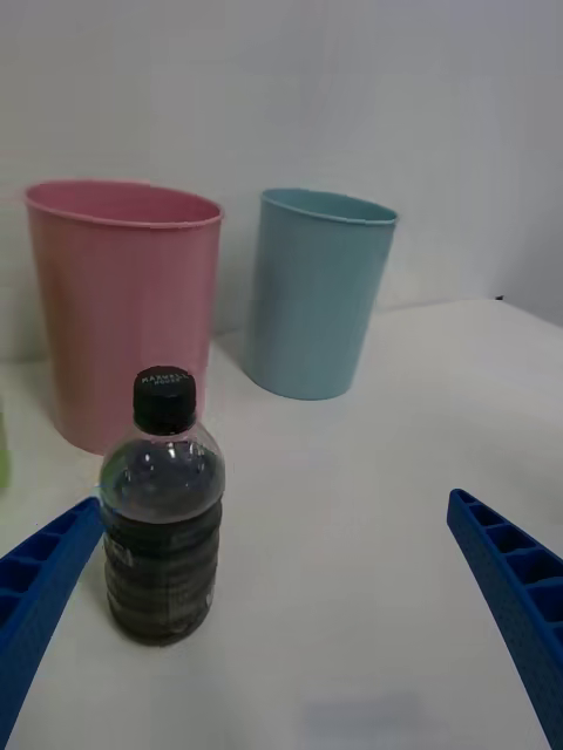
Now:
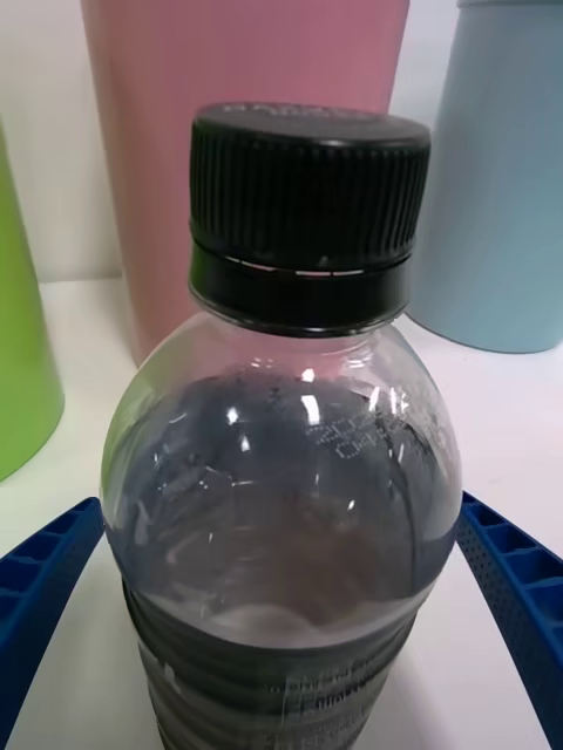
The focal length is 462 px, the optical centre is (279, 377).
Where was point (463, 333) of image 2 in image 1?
[287, 389]
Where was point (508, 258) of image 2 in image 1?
[305, 343]
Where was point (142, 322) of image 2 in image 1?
[71, 404]
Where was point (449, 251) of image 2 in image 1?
[272, 338]
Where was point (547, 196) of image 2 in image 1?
[319, 309]
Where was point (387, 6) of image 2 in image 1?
[209, 242]
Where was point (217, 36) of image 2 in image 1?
[122, 266]
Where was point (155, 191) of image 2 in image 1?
[85, 333]
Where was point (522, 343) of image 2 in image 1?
[323, 393]
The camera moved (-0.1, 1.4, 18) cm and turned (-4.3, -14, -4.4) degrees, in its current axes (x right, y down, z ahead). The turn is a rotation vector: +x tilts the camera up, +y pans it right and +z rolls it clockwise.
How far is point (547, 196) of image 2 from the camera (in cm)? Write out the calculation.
Match in image 1: (319, 309)
Lens distortion: small
Corrected for the turn = (319, 309) rotated by (4.3, 14, 4.4) degrees = (446, 276)
Shift in x = 446 - 547 = -101 px
Pixels from centre = 446 - 279 = 167 px
Depth = (focal length * move right - pixels from centre * move ahead) / shift = (462 * (-0.1) - 167 * 18) / (-101) = (-46.2 - 3006) / (-101) = -3052.2 / (-101) = 30.2 cm
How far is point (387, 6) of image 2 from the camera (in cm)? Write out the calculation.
Match in image 1: (209, 242)
Lens distortion: small
Corrected for the turn = (209, 242) rotated by (4.3, 14, 4.4) degrees = (334, 203)
Shift in y = 203 - 6 = 197 px
Pixels from centre = 203 - 377 = -174 px
Depth = (focal length * move down - pixels from centre * move ahead) / shift = (462 * 1.4 - (-174) * 18) / 197 = (646.8 - (-3132)) / 197 = 3778.8 / 197 = 19.2 cm
